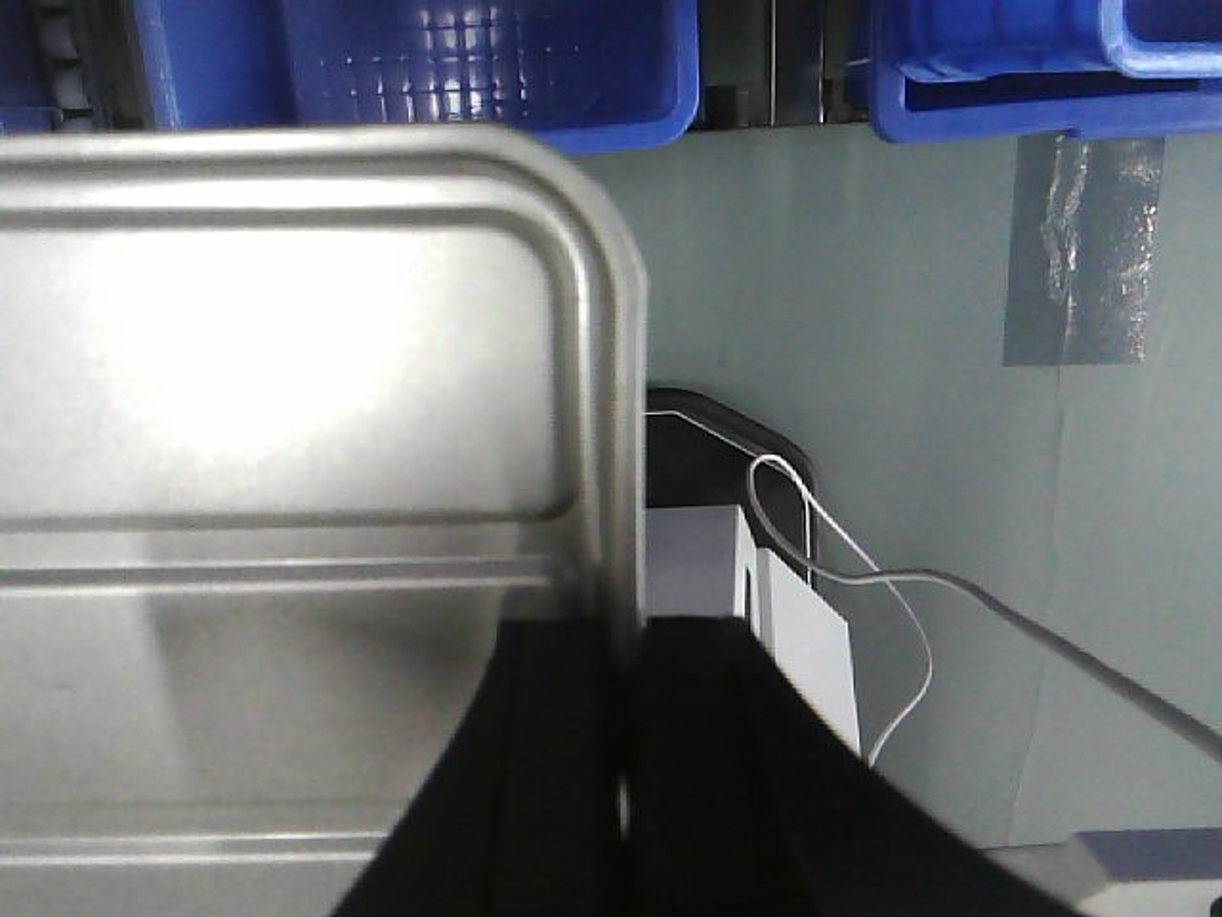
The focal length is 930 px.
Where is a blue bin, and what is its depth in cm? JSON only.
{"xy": [596, 75], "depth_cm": 73.5}
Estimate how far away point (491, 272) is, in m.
0.121
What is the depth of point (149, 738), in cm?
15.1
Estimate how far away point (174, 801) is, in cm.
15.8
